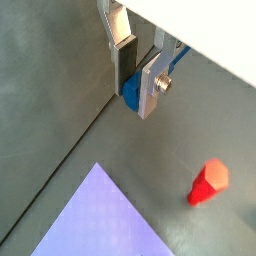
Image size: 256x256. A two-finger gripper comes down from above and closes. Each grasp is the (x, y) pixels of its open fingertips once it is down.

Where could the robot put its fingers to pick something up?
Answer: [[191, 163], [222, 207]]

